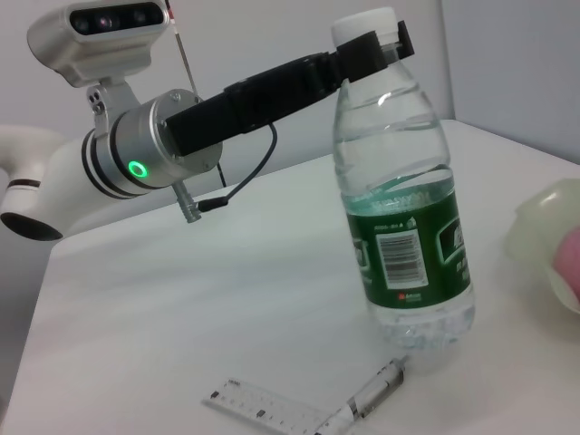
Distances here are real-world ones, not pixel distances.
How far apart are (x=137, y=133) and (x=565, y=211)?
33.2 centimetres

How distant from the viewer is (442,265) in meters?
0.284

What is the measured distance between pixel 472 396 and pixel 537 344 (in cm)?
6.5

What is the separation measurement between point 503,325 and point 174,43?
525 millimetres

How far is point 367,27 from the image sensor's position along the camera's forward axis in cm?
26.6

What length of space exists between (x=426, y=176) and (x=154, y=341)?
306 mm

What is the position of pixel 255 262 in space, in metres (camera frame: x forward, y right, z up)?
(0.564, -0.042, -0.045)

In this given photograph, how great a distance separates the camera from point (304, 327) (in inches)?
17.56

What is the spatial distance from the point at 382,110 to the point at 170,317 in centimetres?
31.7

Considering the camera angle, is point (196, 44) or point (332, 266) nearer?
point (332, 266)

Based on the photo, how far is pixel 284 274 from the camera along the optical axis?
1.735ft

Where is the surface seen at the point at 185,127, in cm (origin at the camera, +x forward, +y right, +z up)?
(32.4, -6.5, 5.4)

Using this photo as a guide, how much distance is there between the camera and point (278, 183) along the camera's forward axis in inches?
29.34

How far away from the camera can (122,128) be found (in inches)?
13.84

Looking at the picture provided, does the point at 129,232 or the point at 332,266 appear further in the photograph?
the point at 129,232

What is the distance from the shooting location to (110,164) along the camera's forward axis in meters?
0.363

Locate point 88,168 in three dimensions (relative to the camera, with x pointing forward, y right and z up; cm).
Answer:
(37.8, -14.2, 3.5)

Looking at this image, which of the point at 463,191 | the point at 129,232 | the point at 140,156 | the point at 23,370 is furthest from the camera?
the point at 129,232

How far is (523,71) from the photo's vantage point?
2.113ft

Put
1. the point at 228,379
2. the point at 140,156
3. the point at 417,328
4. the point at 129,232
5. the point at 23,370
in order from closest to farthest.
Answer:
the point at 417,328 → the point at 140,156 → the point at 228,379 → the point at 23,370 → the point at 129,232

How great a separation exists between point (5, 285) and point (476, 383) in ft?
2.074

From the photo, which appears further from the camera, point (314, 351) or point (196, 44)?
point (196, 44)

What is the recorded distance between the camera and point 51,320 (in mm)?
548
